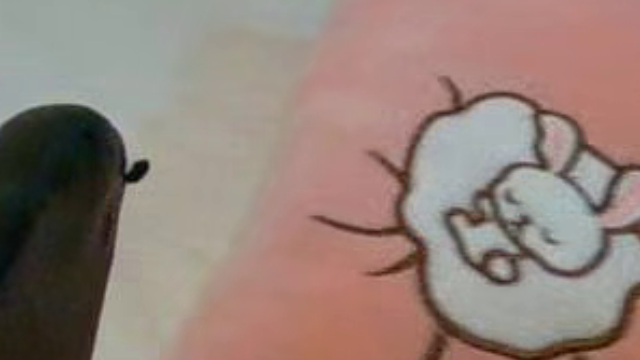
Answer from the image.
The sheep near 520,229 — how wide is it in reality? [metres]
0.069 metres
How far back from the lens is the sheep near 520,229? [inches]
9.0 inches
